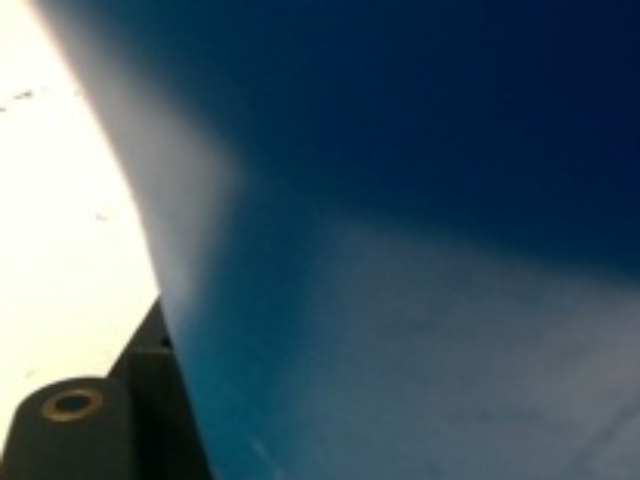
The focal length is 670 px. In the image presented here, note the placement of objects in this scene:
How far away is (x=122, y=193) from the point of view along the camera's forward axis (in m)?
0.21

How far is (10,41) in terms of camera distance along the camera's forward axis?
0.26 m

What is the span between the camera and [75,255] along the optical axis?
7.81 inches

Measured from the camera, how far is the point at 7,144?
225mm

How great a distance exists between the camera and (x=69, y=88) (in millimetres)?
242

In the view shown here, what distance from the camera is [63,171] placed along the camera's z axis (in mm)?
218

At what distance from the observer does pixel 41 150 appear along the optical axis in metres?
0.22

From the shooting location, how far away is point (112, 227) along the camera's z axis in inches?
8.06
